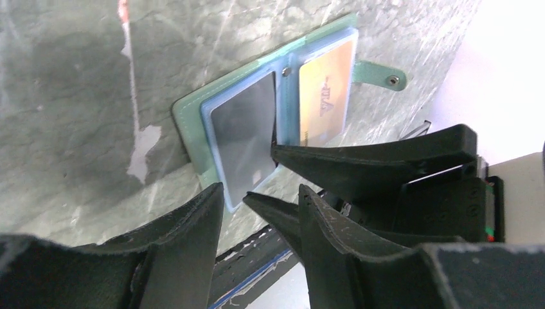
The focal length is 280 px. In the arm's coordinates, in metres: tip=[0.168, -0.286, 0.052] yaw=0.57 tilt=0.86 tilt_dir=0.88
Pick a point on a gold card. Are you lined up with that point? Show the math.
Gold card: at (324, 73)
Going straight down, the gripper lands at: (219, 161)
Offset right in the picture ≈ 0.085 m
Offset up in the picture ≈ 0.033 m
Picture right, in the arm's axes = (cos(yaw), sin(yaw)) = (cos(0.57), sin(0.57)) = (0.842, 0.540)
Picture up, in the arm's axes = (-sin(yaw), cos(yaw)) = (-0.540, 0.842)
Move = offset right × picture right + offset up × picture up = 0.085 × (0.842, 0.540) + 0.033 × (-0.540, 0.842) = (0.054, 0.074) m
Target = tip + move = (0.168, -0.286) + (0.054, 0.074) = (0.222, -0.212) m
Length of the move = √(0.054² + 0.074²) = 0.092 m
Lined up (within 0.02 m)? 0.092 ≥ 0.02, so no
